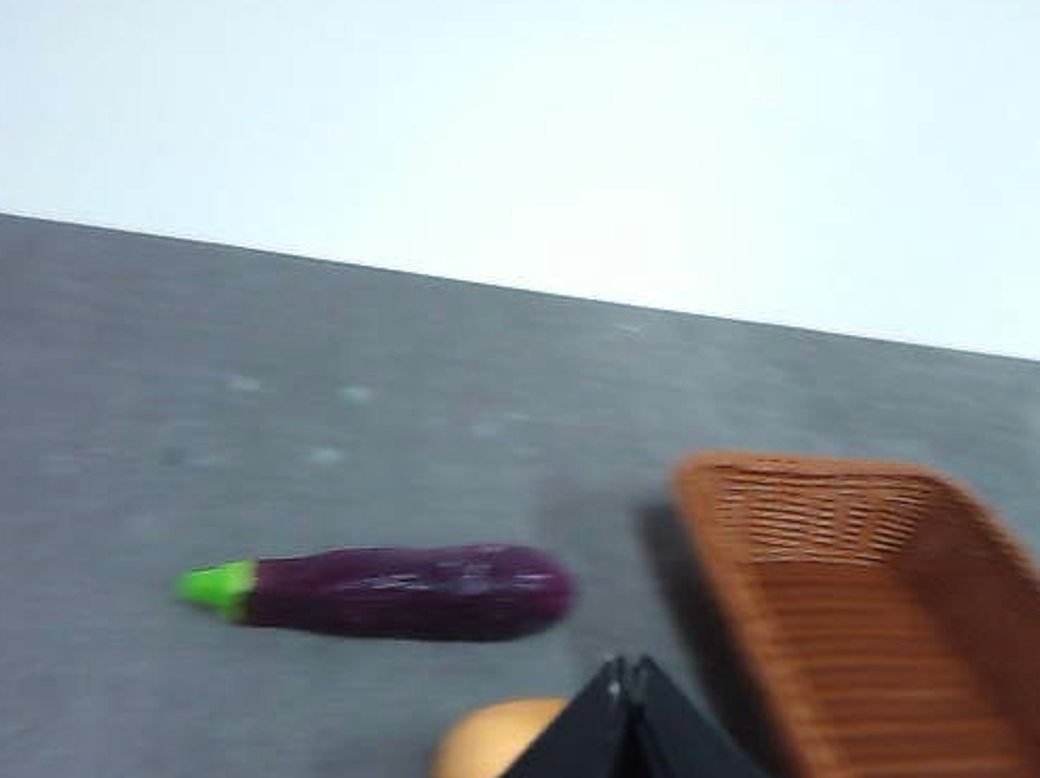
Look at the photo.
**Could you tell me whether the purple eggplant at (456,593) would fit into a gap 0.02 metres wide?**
Nope.

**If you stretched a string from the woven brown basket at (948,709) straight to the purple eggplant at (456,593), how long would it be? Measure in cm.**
Around 25.7 centimetres.

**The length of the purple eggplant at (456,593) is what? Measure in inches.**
About 6.9 inches.

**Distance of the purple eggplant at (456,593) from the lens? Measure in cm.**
The camera is 42.7 centimetres from the purple eggplant at (456,593).

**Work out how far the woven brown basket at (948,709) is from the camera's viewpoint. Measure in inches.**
Roughly 19.3 inches.

